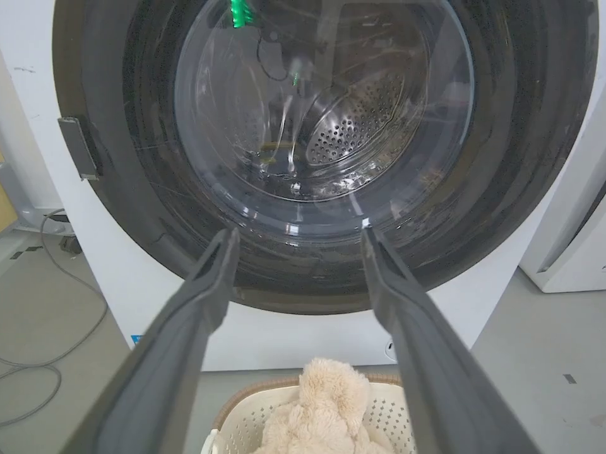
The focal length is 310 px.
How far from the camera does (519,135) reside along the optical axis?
296 millimetres

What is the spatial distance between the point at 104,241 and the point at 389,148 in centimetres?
37.7

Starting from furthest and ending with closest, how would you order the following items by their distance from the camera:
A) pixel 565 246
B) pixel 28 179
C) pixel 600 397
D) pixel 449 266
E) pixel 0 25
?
pixel 28 179
pixel 565 246
pixel 600 397
pixel 449 266
pixel 0 25

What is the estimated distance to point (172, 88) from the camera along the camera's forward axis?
29.7cm

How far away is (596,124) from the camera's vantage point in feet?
1.882

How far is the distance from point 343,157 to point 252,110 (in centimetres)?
12.5

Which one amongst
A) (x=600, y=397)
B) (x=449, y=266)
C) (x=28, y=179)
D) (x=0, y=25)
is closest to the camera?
(x=0, y=25)

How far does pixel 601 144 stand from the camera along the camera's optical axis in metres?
0.571

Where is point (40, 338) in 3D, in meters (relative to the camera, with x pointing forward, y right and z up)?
(0.649, -0.569, -0.242)

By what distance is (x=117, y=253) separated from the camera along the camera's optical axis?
1.302 ft

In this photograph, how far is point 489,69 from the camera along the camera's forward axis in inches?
11.11

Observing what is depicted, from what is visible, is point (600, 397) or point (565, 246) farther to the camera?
point (565, 246)

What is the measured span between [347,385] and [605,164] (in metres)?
0.658

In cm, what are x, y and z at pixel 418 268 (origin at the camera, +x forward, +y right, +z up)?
(38.0, 14.2, -5.1)

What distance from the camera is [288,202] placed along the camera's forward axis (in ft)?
1.322

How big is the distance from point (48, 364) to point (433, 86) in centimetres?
82.5

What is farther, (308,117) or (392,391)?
(392,391)

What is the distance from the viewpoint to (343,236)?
1.302ft

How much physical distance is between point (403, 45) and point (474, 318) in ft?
1.425

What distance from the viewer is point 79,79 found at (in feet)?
0.839

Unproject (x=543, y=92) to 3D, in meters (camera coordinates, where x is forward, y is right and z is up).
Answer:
(0.270, 0.221, 0.124)

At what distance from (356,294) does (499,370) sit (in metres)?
0.426

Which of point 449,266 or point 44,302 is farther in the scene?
point 44,302
